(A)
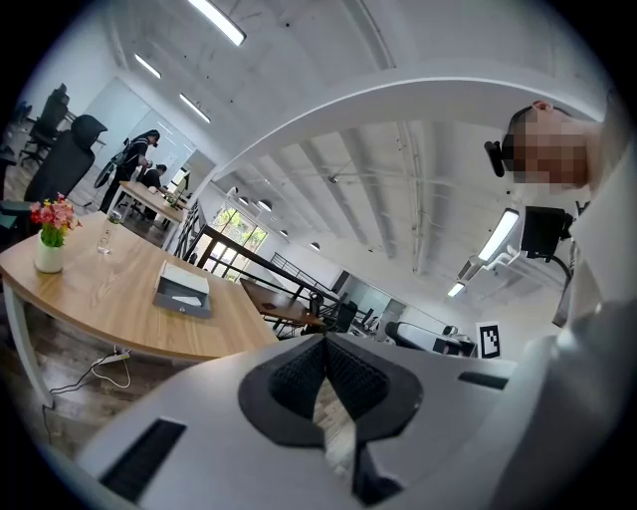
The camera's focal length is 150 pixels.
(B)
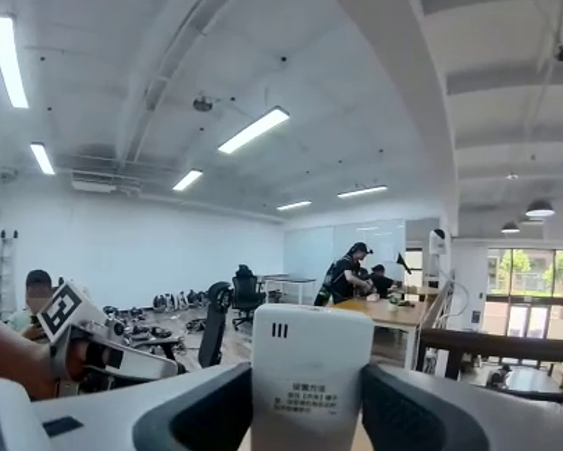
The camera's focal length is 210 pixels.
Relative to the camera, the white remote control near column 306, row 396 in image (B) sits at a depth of 0.07 m.
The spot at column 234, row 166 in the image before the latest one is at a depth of 2.87 m.
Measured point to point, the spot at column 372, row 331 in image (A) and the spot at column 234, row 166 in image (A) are 5.04 m apart.
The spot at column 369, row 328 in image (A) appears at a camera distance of 3.30 m.
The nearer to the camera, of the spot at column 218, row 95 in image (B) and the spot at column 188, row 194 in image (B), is the spot at column 218, row 95 in image (B).
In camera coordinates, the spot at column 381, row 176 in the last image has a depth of 5.23 m.
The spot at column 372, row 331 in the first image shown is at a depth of 3.30 m.
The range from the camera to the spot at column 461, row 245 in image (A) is 2.75 m.
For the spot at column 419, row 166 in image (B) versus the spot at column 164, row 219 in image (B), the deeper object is the spot at column 164, row 219 in image (B).
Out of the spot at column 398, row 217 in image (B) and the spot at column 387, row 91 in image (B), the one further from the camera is the spot at column 398, row 217 in image (B).
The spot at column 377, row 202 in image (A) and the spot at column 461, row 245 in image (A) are 2.33 m apart.
